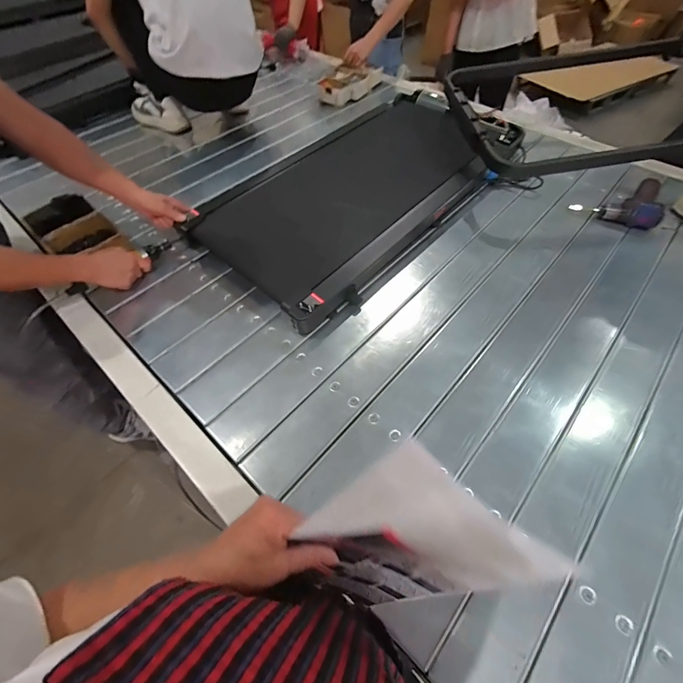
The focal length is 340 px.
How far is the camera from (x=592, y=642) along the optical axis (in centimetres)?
46.3

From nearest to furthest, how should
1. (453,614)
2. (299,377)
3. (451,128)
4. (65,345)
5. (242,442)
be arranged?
(453,614)
(242,442)
(299,377)
(65,345)
(451,128)

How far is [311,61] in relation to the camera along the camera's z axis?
72.43 inches

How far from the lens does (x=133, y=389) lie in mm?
687

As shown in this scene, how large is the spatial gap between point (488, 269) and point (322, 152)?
2.104ft

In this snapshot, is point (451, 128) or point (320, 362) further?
point (451, 128)

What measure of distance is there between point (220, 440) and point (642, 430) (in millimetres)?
786

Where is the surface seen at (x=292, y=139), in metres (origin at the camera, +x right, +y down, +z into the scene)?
(-0.193, -0.794, 1.329)

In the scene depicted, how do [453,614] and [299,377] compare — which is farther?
[299,377]

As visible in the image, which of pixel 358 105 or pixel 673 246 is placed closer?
pixel 673 246

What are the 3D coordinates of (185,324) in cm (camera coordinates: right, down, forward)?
(-36.2, -4.0, 78.5)

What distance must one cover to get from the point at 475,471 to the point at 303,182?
2.954ft

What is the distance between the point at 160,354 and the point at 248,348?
7.63 inches

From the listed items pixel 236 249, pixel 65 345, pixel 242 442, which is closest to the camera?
pixel 242 442

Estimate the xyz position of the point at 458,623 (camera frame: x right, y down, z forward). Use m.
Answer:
(0.164, 0.395, 0.474)

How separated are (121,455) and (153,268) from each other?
2.667 ft

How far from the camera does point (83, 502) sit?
1.197 m

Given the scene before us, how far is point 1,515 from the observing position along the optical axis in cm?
114.3

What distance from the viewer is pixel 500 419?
2.106ft

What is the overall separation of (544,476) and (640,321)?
479mm

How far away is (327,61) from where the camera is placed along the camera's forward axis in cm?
191.4

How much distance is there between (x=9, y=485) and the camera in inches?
45.89

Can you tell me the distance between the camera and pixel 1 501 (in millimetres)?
1154
